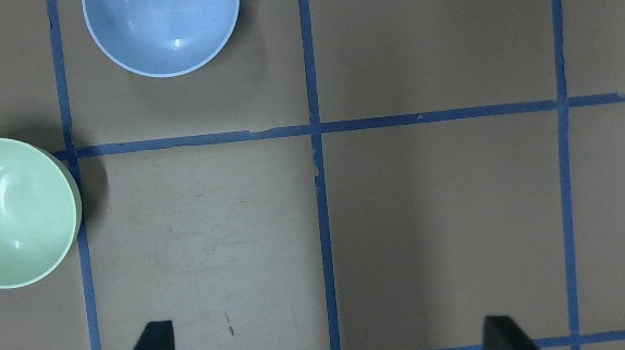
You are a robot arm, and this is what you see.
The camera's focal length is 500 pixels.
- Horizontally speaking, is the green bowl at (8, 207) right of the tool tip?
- Nope.
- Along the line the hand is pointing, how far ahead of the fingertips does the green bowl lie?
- It's 330 millimeters.
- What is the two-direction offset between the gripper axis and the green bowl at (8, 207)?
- The gripper should go 288 millimeters to the left and 38 millimeters down.
